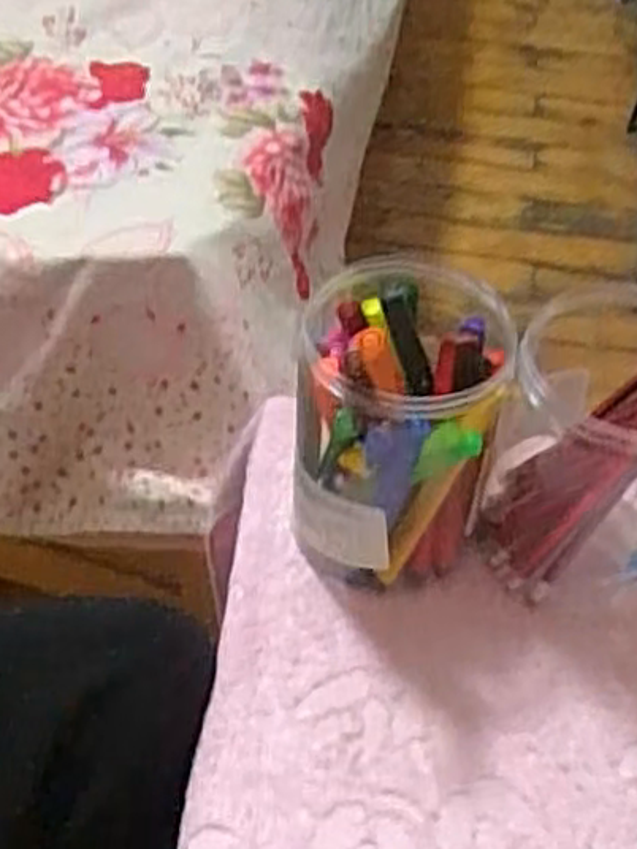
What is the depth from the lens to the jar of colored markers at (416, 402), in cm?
53.0
